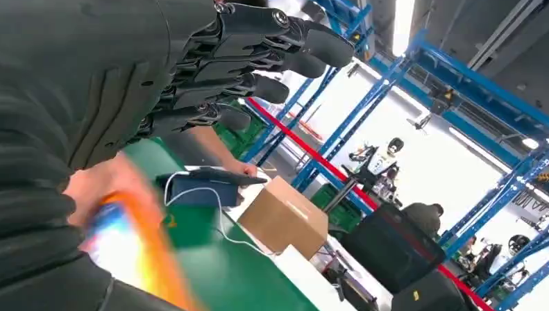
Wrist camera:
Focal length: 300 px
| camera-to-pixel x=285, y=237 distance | 77 centimetres |
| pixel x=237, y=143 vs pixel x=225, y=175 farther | pixel x=237, y=143 |
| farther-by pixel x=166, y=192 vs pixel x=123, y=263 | 22 centimetres |
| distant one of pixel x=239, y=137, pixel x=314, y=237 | pixel x=239, y=137 |
